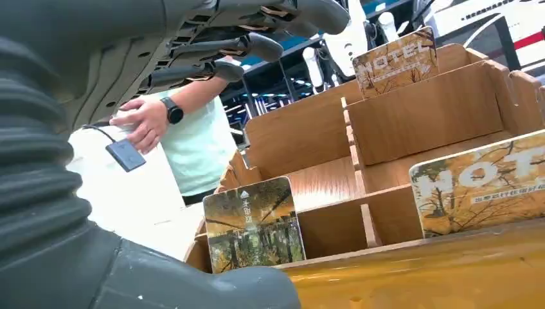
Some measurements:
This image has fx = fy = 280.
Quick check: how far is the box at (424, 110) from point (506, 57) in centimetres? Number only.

132.4

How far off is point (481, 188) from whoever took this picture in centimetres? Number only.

8.1

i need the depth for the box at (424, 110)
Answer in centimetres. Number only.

19.6

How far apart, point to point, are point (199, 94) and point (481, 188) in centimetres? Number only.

76.2

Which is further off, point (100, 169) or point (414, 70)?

point (100, 169)

